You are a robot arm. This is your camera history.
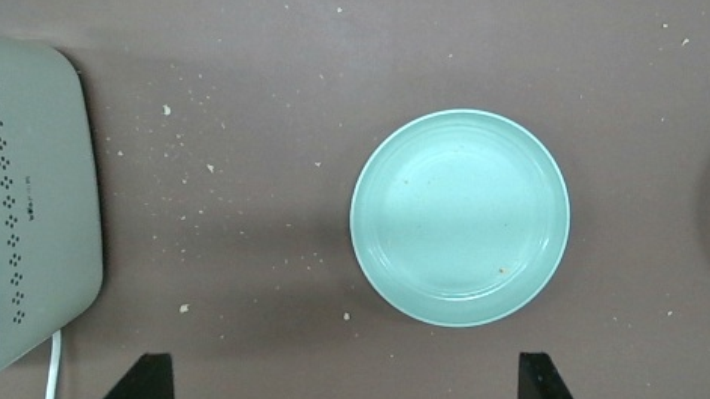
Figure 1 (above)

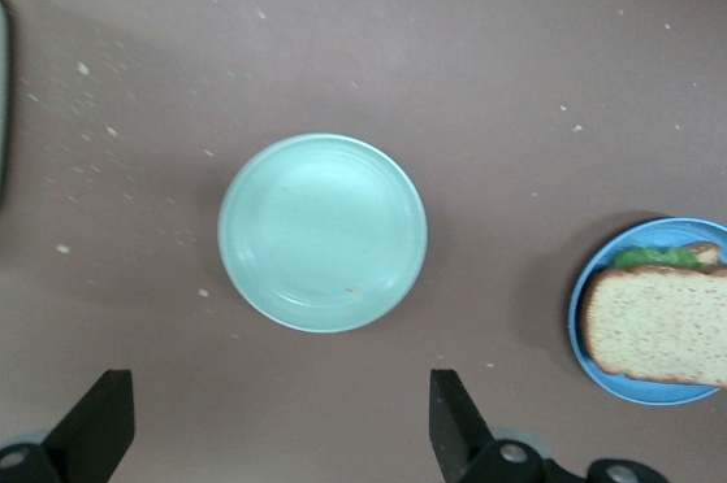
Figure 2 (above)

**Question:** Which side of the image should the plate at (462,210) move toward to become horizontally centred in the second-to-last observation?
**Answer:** left

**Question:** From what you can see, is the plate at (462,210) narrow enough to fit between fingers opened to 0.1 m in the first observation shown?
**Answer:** no

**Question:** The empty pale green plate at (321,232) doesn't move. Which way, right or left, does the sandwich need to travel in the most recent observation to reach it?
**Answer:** left

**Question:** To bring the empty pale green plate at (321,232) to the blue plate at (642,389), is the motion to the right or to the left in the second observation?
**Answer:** right

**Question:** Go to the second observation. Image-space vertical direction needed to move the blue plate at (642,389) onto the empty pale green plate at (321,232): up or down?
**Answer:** up

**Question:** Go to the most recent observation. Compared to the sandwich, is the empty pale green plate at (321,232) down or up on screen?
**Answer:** up

